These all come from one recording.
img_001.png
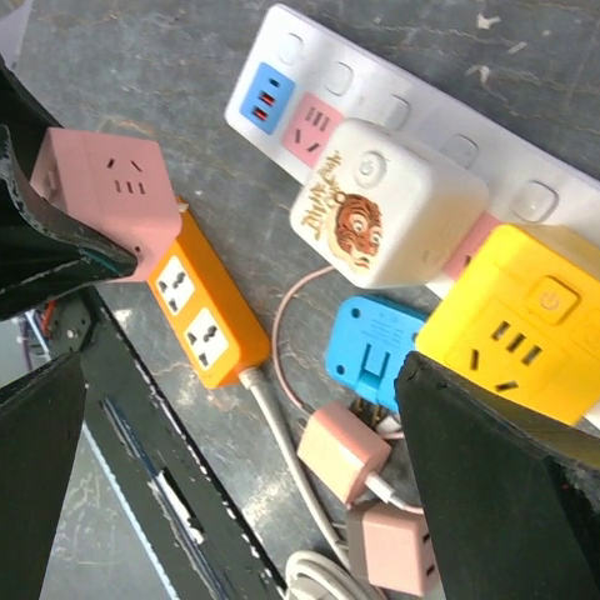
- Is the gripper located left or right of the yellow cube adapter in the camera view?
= left
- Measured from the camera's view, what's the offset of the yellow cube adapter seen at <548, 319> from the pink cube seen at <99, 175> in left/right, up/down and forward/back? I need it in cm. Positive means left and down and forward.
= (-17.0, +6.7, -8.8)
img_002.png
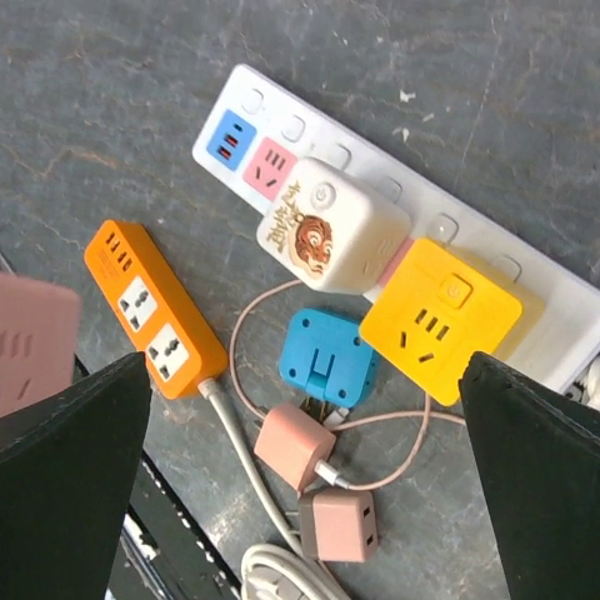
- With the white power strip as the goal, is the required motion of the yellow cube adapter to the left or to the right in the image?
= left
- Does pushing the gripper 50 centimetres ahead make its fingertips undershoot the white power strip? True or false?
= False
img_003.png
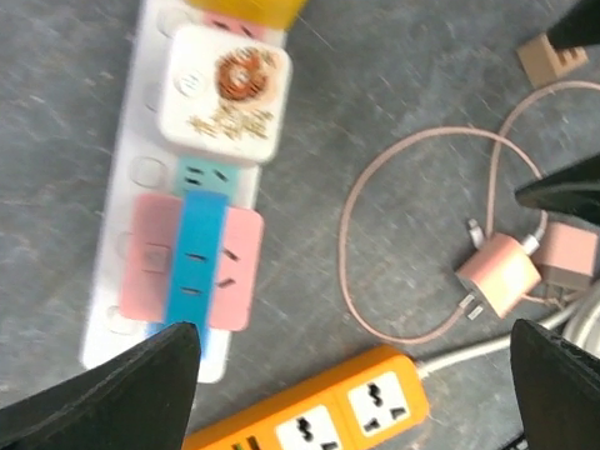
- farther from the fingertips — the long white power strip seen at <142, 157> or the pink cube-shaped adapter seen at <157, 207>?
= long white power strip
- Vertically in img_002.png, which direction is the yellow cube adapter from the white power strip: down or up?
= down
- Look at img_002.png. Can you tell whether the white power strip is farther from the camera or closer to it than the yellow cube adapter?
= farther
